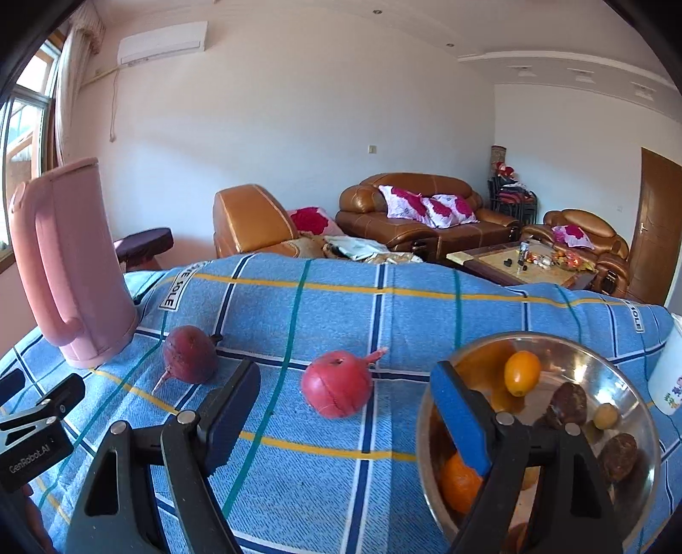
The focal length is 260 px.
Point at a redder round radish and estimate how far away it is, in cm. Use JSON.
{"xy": [337, 384], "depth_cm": 16.3}
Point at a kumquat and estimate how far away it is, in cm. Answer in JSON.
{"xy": [522, 373], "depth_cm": 17.9}
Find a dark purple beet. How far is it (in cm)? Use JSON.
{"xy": [191, 355], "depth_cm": 18.5}
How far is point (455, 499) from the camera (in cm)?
10.0
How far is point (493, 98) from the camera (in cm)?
296.6
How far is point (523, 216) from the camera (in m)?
2.968
